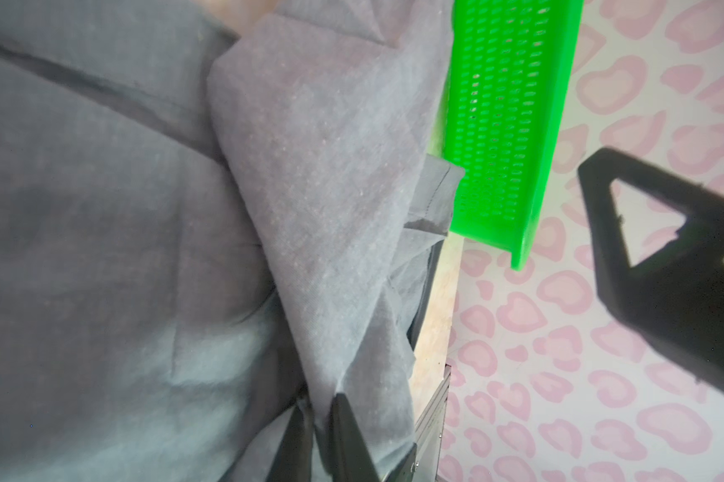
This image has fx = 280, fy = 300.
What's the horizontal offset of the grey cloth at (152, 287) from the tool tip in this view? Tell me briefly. Roughly 0.058 m left for the grey cloth at (152, 287).
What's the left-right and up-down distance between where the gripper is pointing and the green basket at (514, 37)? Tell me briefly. 0.175 m right and 0.134 m up in the tool frame.
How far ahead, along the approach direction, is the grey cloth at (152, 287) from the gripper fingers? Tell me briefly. About 0.022 m along the axis.
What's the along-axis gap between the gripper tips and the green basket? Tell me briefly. 0.237 m or so.
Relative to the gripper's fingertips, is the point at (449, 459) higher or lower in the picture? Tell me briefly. The point at (449, 459) is lower in the picture.
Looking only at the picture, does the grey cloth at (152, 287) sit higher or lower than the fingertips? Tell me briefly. The grey cloth at (152, 287) is higher in the picture.
